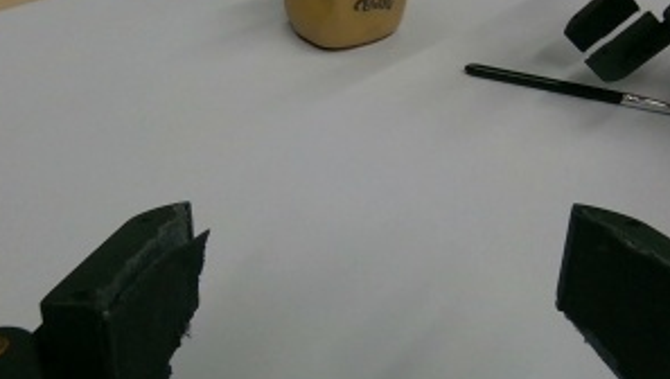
Prompt: Depth reading at the surface at [213, 271]?
[A] 21 centimetres [B] 42 centimetres
Response: A

Prompt: How do the surface at [107, 269] and the surface at [556, 355] compare, which is closer to the camera?
[A] the surface at [107, 269] [B] the surface at [556, 355]
Response: A

Prompt: Distance from camera to the surface at [662, 7]: does it exceed 21 centimetres?
[A] Yes [B] No
Response: A

Prompt: Distance of the surface at [213, 271] relative to the surface at [337, 177]?
[A] 3 centimetres [B] 5 centimetres [C] 8 centimetres
Response: C

